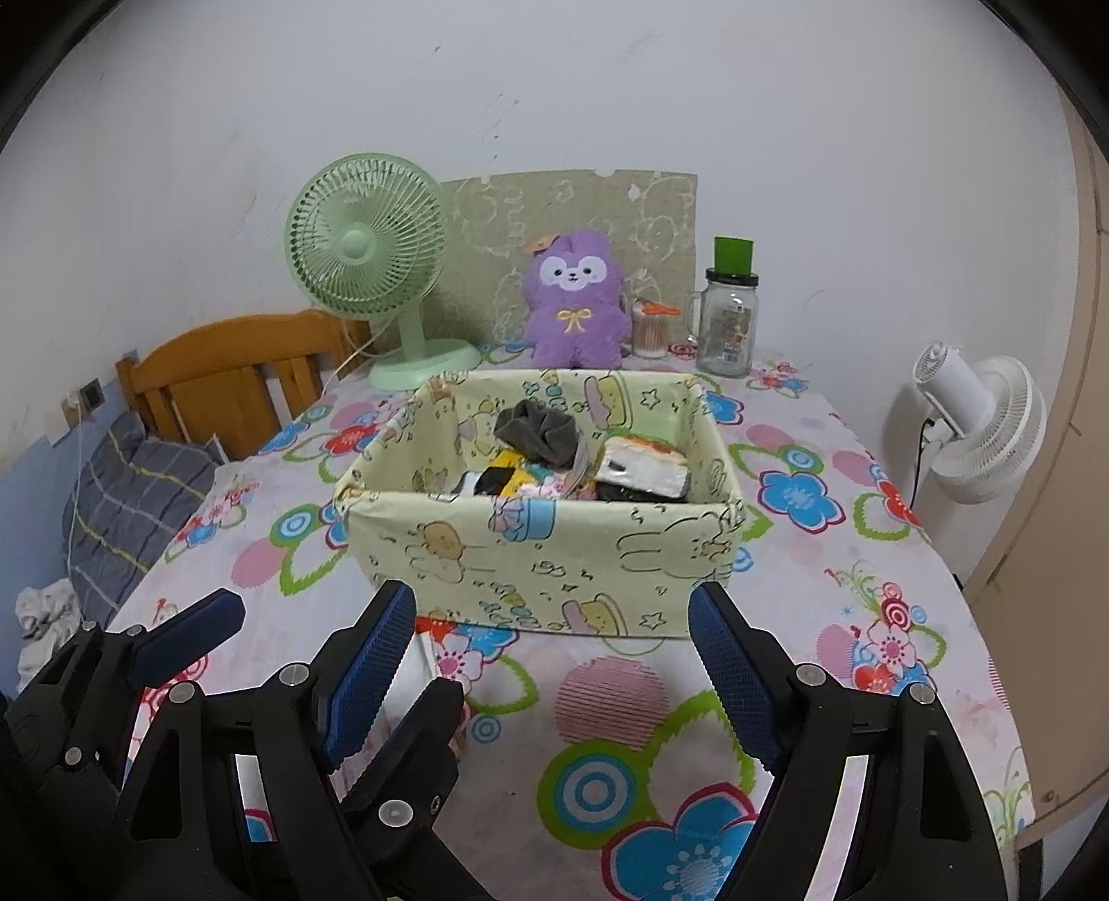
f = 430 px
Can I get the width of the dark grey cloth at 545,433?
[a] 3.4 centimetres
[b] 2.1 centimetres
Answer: a
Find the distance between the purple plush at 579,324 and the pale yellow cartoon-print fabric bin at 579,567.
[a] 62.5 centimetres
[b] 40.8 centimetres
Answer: b
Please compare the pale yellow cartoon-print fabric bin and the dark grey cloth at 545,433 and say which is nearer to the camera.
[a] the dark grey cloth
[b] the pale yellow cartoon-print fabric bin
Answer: b
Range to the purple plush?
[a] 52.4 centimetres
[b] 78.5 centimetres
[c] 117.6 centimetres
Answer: a
